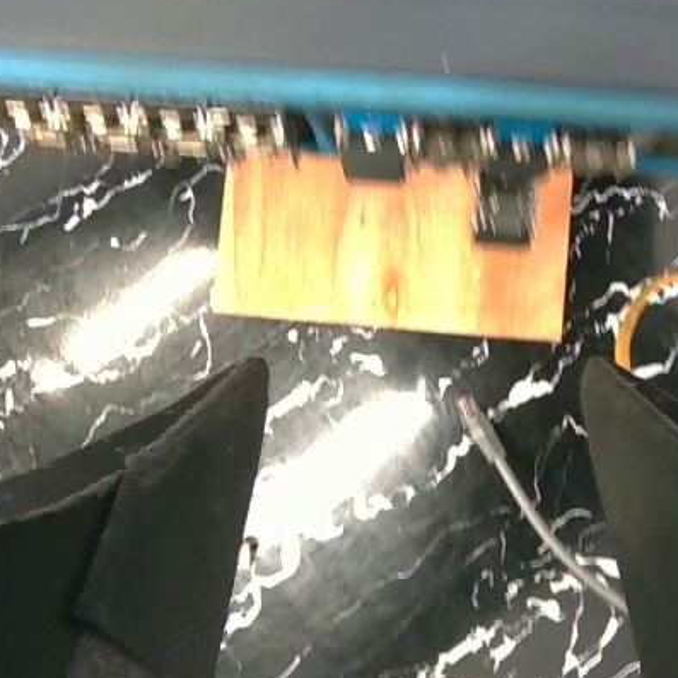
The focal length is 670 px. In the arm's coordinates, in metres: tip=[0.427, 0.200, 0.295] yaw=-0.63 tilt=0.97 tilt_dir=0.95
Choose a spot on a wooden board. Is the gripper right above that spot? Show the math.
Wooden board: at (320, 248)
Spot straight below the gripper: (438, 358)
Offset right in the image ~ -0.075 m
Offset up in the image ~ 0.070 m
Image right, in the arm's axes = (cos(yaw), sin(yaw)) = (cos(-0.63), sin(-0.63)) = (0.808, -0.589)
Image up, in the arm's axes = (-sin(yaw), cos(yaw)) = (0.589, 0.808)
Move = offset right * image right + offset up * image up = -0.075 * (0.808, -0.589) + 0.070 * (0.589, 0.808) = (-0.019, 0.101) m
Goal = tip + move = (0.427, 0.200) + (-0.019, 0.101) = (0.408, 0.301) m
Distance to move = sqrt((-0.019)**2 + 0.101**2) = 0.103 m
Lined up (within 0.02 m)? 0.103 >= 0.02, so no
